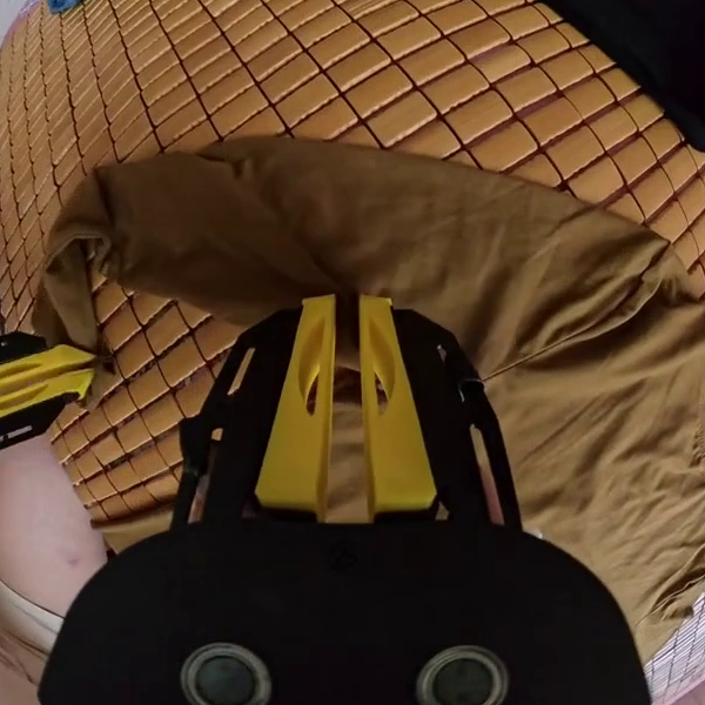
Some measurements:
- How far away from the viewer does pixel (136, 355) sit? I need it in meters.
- About 0.195 meters.
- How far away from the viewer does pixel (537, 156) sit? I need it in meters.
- About 0.138 meters.
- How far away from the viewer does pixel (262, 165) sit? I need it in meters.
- About 0.159 meters.
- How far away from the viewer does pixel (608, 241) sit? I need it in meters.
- About 0.138 meters.
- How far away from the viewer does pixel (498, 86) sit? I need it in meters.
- About 0.132 meters.
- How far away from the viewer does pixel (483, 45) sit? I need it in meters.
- About 0.128 meters.
